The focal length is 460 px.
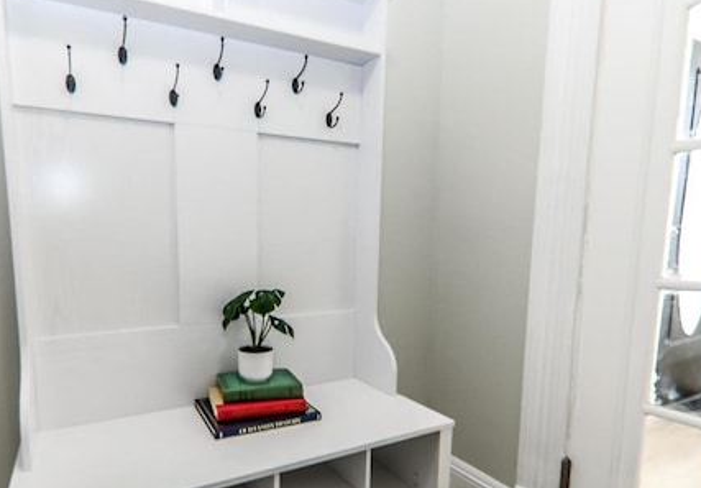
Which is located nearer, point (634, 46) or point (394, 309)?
point (634, 46)

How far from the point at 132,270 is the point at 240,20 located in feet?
2.29

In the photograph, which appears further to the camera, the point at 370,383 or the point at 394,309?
the point at 394,309

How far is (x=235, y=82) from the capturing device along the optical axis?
132 centimetres

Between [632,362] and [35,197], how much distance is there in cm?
159

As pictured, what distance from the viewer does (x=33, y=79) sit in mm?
1046

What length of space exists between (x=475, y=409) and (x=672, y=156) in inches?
38.6

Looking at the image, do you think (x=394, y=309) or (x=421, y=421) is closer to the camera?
(x=421, y=421)

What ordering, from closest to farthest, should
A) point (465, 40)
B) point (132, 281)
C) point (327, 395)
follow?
point (132, 281), point (327, 395), point (465, 40)

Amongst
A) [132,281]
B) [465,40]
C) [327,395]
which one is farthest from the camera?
[465,40]

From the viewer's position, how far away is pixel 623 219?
1.33 meters

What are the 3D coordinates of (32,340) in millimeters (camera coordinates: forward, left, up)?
(1040, 794, -240)

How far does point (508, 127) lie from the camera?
1.62 m

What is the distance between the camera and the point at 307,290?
1488 mm

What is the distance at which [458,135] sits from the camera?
1.78 meters

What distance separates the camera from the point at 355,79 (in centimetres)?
155

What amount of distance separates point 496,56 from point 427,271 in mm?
769

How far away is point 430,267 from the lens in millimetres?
1865

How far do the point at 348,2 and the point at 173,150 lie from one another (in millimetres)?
759

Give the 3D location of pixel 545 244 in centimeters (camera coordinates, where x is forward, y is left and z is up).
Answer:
(149, -58, -1)

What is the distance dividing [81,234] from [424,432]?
103 centimetres

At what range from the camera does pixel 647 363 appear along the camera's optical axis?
1282 mm

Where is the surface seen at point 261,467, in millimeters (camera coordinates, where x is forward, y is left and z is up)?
(943, 194, -488)
